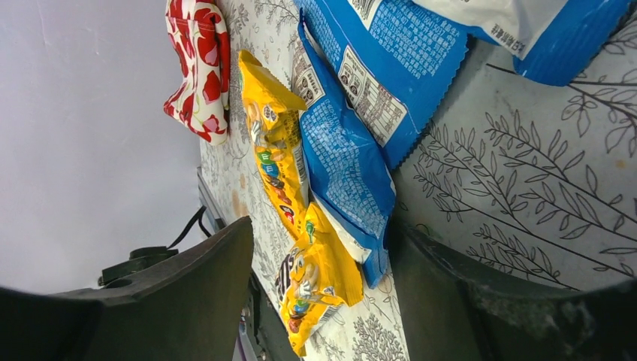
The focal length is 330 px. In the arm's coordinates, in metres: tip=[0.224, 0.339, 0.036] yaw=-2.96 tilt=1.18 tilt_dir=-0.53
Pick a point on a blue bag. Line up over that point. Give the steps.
Blue bag: at (347, 169)
Going straight down, the gripper lands at: (339, 220)
Error right in the image ≈ 0.007 m
Error up in the image ≈ 0.025 m
Image right, in the arm's axes = (cos(yaw), sin(yaw)) = (cos(-2.96), sin(-2.96)) = (-0.984, -0.181)
Image up, in the arm's axes = (-sin(yaw), cos(yaw)) = (0.181, -0.984)
Move = error right · image right + error up · image up = 0.007 · (-0.984, -0.181) + 0.025 · (0.181, -0.984) = (-0.002, -0.026) m
Goal = tip + move = (0.224, 0.339) + (-0.002, -0.026) = (0.222, 0.313) m
Distance to move = √((-0.002)² + (-0.026)²) = 0.026 m
Lined up already (within 0.02 m)? 0.026 ≥ 0.02, so no
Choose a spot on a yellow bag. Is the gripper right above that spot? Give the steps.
Yellow bag: at (321, 289)
Going straight down, the gripper lands at: (339, 220)
Error right in the image ≈ -0.013 m
Error up in the image ≈ -0.042 m
Image right, in the arm's axes = (cos(yaw), sin(yaw)) = (cos(-2.96), sin(-2.96)) = (-0.984, -0.181)
Image up, in the arm's axes = (-sin(yaw), cos(yaw)) = (0.181, -0.984)
Move = error right · image right + error up · image up = -0.013 · (-0.984, -0.181) + (-0.042) · (0.181, -0.984) = (0.005, 0.044) m
Goal = tip + move = (0.224, 0.339) + (0.005, 0.044) = (0.229, 0.383) m
Distance to move = √(0.005² + 0.044²) = 0.044 m
Lined up (within 0.02 m)? 0.044 ≥ 0.02, so no
